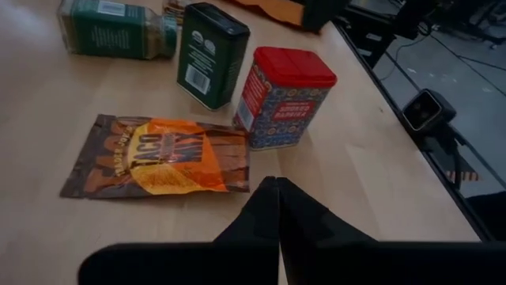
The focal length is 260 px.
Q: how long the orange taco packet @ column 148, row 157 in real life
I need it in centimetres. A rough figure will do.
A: Best guess, 12 cm.
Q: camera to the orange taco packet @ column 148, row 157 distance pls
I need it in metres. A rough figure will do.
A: I'd estimate 0.19 m.
